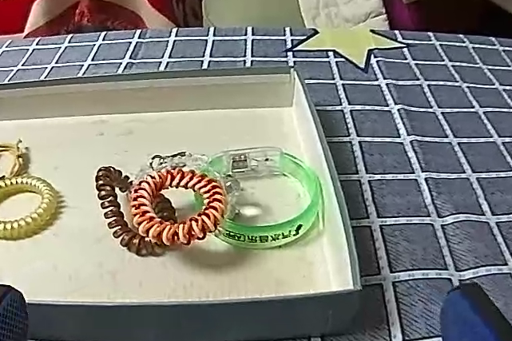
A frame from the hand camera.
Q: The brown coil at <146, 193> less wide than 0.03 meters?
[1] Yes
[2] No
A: [2] No
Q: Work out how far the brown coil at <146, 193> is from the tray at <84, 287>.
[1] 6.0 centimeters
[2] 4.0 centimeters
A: [1] 6.0 centimeters
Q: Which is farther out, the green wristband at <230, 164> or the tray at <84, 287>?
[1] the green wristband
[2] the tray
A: [1] the green wristband
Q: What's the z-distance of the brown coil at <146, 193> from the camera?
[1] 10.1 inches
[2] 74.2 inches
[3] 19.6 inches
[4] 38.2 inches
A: [1] 10.1 inches
